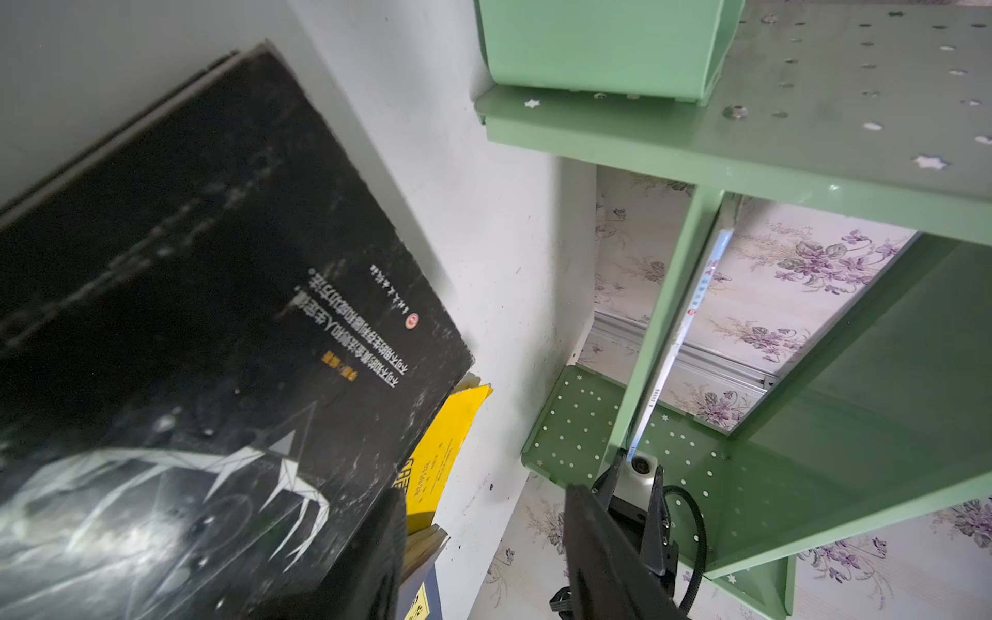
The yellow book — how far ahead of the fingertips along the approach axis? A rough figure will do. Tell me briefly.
Looks like 102 millimetres.
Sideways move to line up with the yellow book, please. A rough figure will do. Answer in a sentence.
My estimate is 44 millimetres left.
